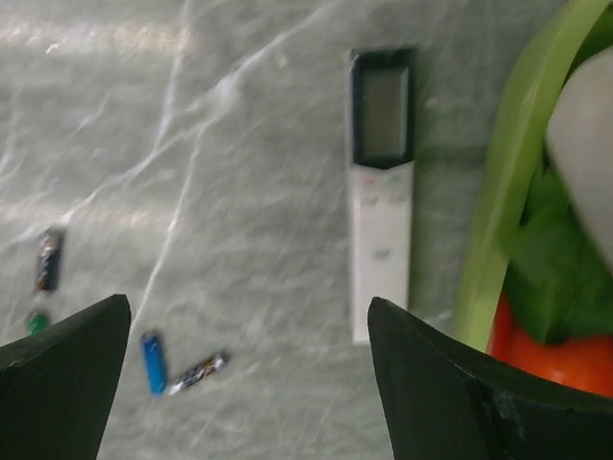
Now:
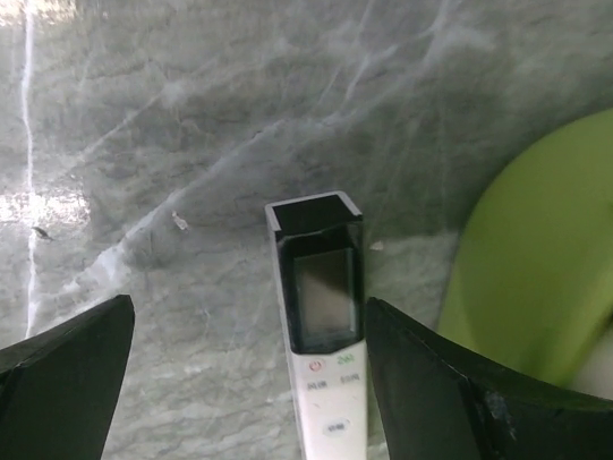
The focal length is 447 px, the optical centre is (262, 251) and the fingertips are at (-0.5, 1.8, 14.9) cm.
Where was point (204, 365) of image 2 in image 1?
[280, 197]
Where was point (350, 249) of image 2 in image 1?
[408, 69]
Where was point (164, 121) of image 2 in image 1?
out of view
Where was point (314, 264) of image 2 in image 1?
[377, 78]
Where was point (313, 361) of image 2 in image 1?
[368, 177]
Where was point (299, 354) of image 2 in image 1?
[358, 165]
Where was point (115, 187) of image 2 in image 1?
[240, 25]
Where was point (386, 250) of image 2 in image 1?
[439, 108]
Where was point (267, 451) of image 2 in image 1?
[321, 302]
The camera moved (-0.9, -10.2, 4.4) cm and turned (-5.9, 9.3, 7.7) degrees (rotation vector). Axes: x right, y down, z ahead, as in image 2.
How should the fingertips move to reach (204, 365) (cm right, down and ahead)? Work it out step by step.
Match in image 1: (280, 197)
Lens distortion: small
Corrected for the turn = (280, 197) rotated by (5.9, -9.3, -7.7) degrees = (196, 152)
Disparity in y = 152 − 365 = -213 px
Pixels from centre = 152 − 251 = -99 px
Depth = (focal length × move down − pixels from centre × move ahead) / disparity = (447 × (-10.2) − (-99) × 4.4) / (-213) = (-4559.4 − (-435.6)) / (-213) = -4123.8 / (-213) = 19.4 cm
Right of the camera = (x − centre x) × depth / focal length = (204 − 262) × 19.4 / 447 = -2.5 cm
Down from the camera = (y − centre y) × depth / focal length = (365 − 251) × 19.4 / 447 = 4.9 cm
Offset = (right, down, depth) − fingertips = (-2.5, 4.9, 19.4) − (-0.5, 1.8, 14.9) = (-2.0, 3.1, 4.5) cm
Between the fingers? no
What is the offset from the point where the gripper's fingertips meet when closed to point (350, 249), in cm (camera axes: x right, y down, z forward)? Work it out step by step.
Match in image 1: (408, 69)
Lens distortion: small
Corrected for the turn = (408, 69) rotated by (5.9, -9.3, -7.7) degrees = (308, 7)
Disparity in y = 7 − 249 = -242 px
Pixels from centre = 7 − 251 = -244 px
Depth = (focal length × move down − pixels from centre × move ahead) / disparity = (447 × (-10.2) − (-244) × 4.4) / (-242) = (-4559.4 − (-1073.6)) / (-242) = -3485.8 / (-242) = 14.4 cm
Right of the camera = (x − centre x) × depth / focal length = (350 − 262) × 14.4 / 447 = 2.8 cm
Down from the camera = (y − centre y) × depth / focal length = (249 − 251) × 14.4 / 447 = -0.1 cm
Offset = (right, down, depth) − fingertips = (2.8, -0.1, 14.4) − (-0.5, 1.8, 14.9) = (3.3, -1.9, -0.5) cm
Between the fingers? maybe
